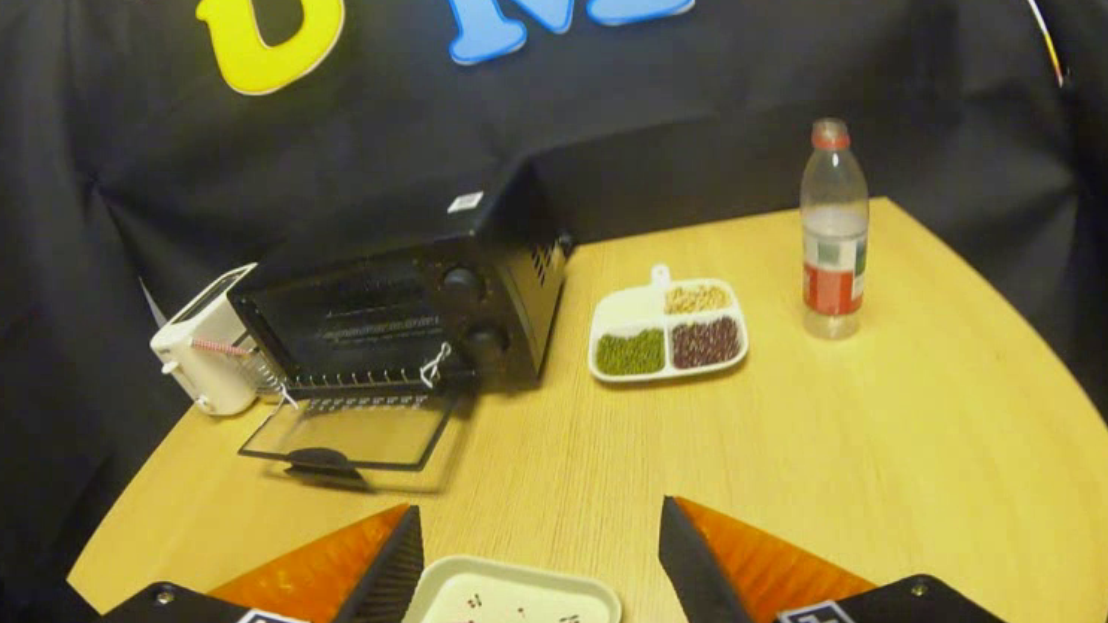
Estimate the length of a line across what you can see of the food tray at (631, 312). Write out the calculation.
Real span ≈ 15.6 cm
Edge pixels: (591, 332), (740, 309)
Span in the image = √((740 − 591)² + (332 − 309)²) = 151 px
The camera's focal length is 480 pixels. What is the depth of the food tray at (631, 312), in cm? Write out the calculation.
Depth = focal length × real span / span in the image = 480 × 15.6 / 151 = 49.6 cm
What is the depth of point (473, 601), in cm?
26.4
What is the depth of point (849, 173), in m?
0.303
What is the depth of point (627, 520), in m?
0.298
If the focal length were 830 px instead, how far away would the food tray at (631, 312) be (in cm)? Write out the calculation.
Depth = focal length × real span / span in the image = 830 × 15.6 / 151 = 85.7 cm
